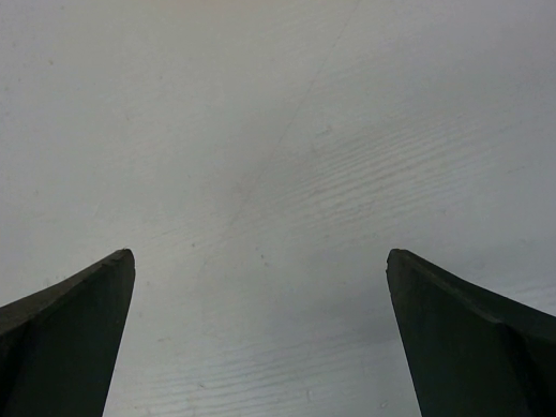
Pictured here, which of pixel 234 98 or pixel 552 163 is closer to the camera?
pixel 552 163

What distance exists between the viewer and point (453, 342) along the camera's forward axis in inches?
3.95

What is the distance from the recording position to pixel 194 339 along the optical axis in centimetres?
24.7

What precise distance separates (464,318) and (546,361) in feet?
0.088

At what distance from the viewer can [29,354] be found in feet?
0.269

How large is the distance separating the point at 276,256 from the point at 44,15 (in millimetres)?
246

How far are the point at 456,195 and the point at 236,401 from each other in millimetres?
163

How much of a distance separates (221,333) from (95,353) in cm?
13.3

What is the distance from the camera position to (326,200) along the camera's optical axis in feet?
0.756

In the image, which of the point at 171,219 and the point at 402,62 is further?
the point at 171,219

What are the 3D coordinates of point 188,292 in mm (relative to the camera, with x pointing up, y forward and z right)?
(-50, 250, -54)

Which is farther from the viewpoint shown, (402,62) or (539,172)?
(402,62)

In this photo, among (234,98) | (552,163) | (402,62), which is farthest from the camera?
(234,98)

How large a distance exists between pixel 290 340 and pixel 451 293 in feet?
0.470

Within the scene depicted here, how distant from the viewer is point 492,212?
0.207 meters

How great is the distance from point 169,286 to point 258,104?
0.397 feet

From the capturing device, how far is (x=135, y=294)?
260mm

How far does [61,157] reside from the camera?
0.931 feet

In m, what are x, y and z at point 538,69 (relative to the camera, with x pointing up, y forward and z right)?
(0.068, 0.205, 0.127)

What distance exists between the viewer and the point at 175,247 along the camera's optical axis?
0.255m

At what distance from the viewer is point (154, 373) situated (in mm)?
253

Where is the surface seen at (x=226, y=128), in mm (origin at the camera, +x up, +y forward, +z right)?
(48, 250, -31)

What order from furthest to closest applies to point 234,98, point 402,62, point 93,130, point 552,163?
point 93,130
point 234,98
point 402,62
point 552,163
